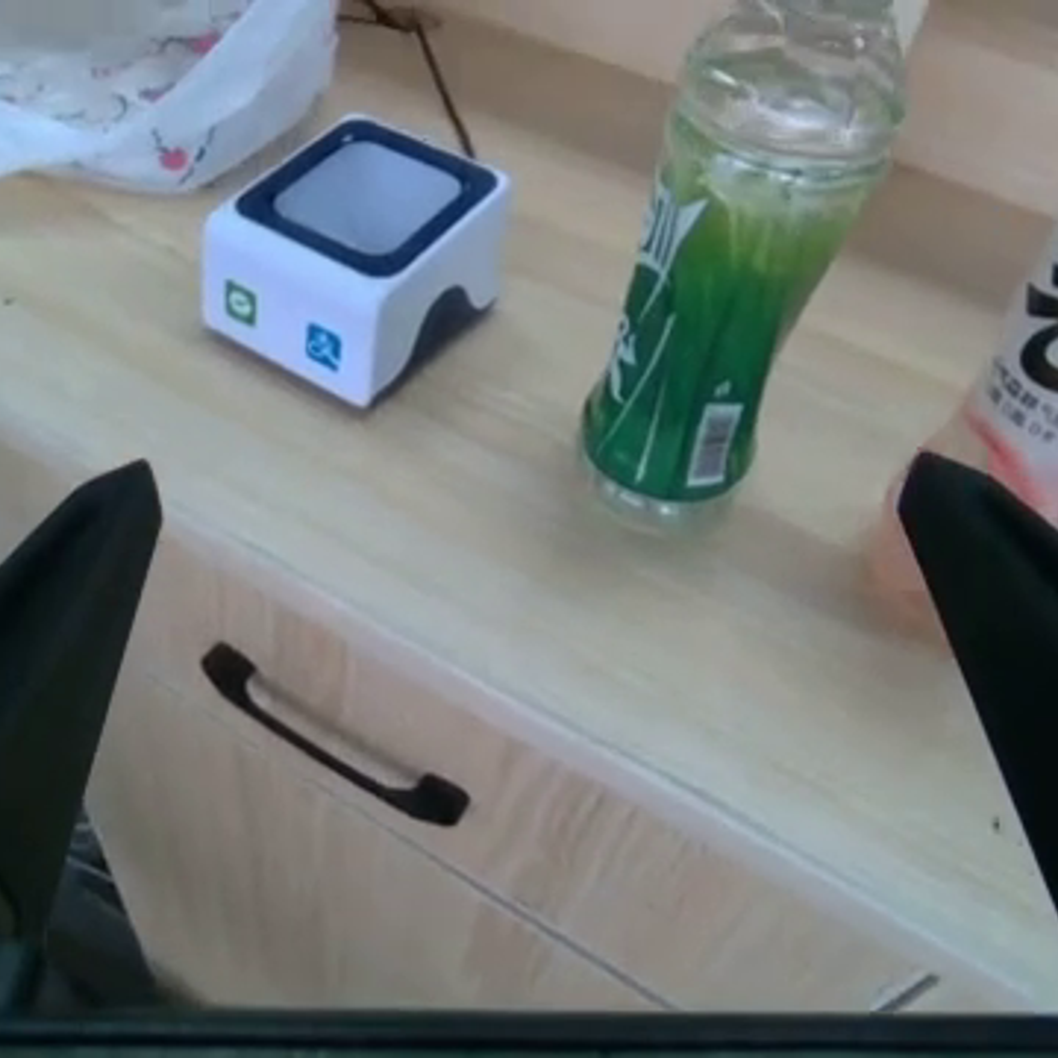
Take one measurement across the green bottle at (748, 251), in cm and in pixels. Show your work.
Physical size ≈ 5.9 cm
Opposite edges: (646, 222), (824, 274)
Apparent size = sqrt((824 - 646)^2 + (274 - 222)^2) = 185 px
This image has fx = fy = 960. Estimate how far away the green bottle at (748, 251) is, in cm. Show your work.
Distance from the camera = focal length * physical size / apparent size = 960 * 5.9 / 185 = 30.6 cm
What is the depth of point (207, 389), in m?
0.446
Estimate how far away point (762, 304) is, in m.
0.310
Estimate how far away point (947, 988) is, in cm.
31.8
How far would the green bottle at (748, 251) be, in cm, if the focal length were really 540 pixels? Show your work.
Distance from the camera = focal length * physical size / apparent size = 540 * 5.9 / 185 = 17.2 cm
